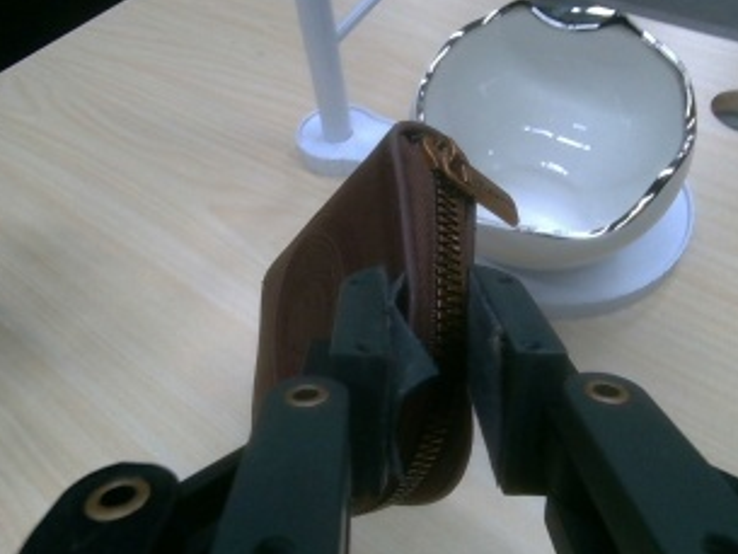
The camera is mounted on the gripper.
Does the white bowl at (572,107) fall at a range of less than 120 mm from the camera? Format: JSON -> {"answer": false}
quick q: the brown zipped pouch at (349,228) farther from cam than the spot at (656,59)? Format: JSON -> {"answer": false}
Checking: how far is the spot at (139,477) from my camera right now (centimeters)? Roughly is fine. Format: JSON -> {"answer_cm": 6}
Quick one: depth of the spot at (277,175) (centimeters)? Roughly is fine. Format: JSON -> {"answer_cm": 36}
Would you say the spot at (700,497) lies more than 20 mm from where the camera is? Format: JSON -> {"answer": true}
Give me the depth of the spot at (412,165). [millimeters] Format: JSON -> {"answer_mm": 123}
